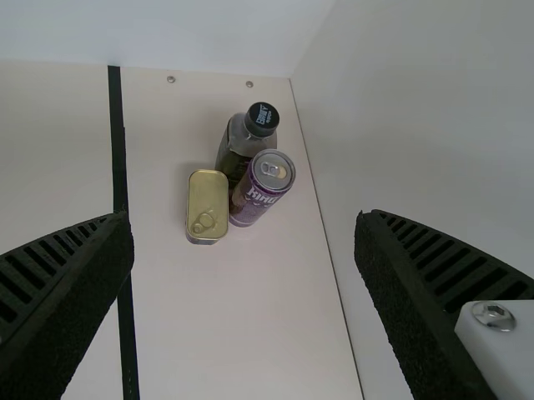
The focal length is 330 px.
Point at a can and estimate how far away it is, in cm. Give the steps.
Position in the image: (268, 179)
Endpoints: (245, 175), (273, 204)
Size in pixels = √((273 − 245)² + (204 − 175)²) = 40 px
Actual size ≈ 5.0 cm
Depth = focal length × actual size / size in pixels = 330 × 5.0 / 40 = 41.2 cm
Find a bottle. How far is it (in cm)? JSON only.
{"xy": [251, 131], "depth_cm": 39.1}
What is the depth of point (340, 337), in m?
0.495
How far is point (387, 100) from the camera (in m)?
0.409
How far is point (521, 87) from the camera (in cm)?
26.8
